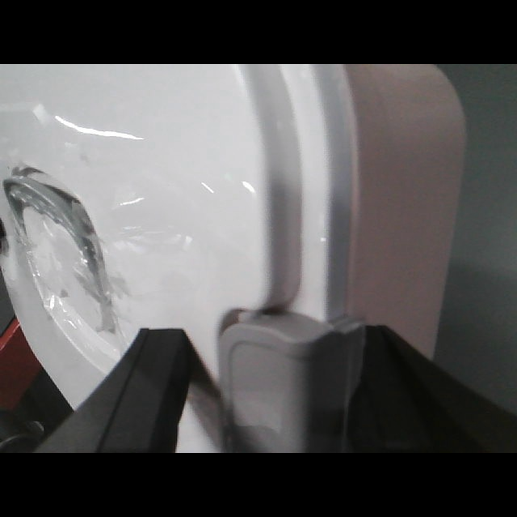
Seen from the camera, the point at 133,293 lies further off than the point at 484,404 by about 0.065 m.
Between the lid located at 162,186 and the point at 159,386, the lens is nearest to the point at 159,386.
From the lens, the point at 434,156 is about 0.101 m away.
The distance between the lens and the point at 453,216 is 0.123 m.
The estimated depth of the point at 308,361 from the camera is 0.079 m.
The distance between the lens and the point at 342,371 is 0.088 m.
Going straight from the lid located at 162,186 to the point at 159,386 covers 0.050 m.
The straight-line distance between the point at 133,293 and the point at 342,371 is 0.083 m.
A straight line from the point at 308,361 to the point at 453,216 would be 0.073 m long.
